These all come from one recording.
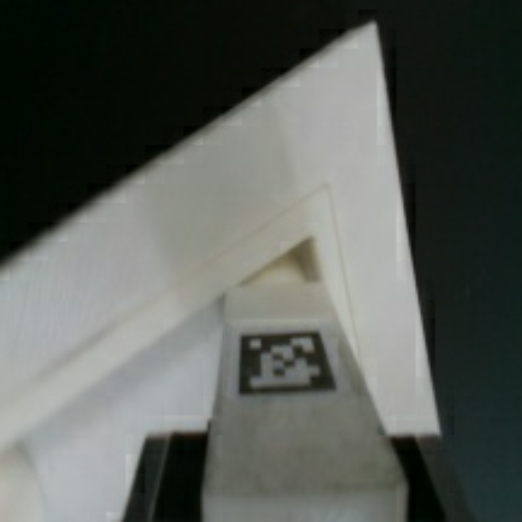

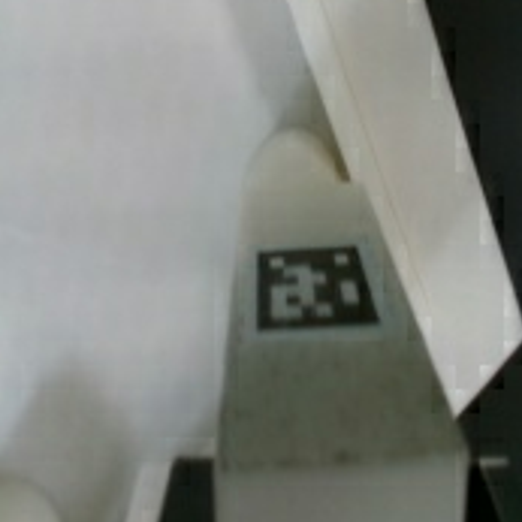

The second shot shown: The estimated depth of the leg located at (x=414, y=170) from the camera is five inches.
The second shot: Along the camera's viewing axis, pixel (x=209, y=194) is six inches out.
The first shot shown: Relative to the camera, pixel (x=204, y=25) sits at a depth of five inches.
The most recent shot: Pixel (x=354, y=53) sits four inches from the camera.
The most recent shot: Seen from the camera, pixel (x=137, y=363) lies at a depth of six inches.
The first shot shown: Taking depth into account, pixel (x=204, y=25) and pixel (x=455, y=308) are five inches apart.
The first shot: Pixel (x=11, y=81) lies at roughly five inches from the camera.
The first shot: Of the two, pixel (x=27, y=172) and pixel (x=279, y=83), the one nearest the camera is pixel (x=279, y=83).
